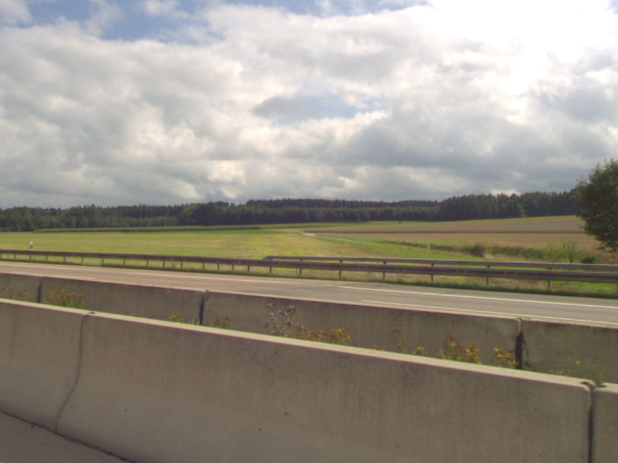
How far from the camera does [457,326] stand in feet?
36.4

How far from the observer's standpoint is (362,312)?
503 inches

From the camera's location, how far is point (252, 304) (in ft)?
45.6

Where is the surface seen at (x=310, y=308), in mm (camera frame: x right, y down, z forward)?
(16, 1604, 13416)

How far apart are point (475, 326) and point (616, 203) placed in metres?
36.0

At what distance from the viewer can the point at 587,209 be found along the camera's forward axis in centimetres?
4366

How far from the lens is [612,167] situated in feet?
141

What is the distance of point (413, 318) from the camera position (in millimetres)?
11677

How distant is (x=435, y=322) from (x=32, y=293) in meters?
6.98

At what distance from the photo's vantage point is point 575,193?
1801 inches

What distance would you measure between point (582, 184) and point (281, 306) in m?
36.3

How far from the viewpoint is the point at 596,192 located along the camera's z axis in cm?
4314

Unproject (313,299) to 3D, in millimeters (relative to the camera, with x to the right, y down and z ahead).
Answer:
(89, 1669, 15753)

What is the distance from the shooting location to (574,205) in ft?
147

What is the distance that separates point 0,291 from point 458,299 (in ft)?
37.9

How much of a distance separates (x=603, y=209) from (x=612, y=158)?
3.67 m

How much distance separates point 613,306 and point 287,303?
815cm

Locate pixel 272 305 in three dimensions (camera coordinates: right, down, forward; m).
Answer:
(-0.82, 1.60, 13.86)
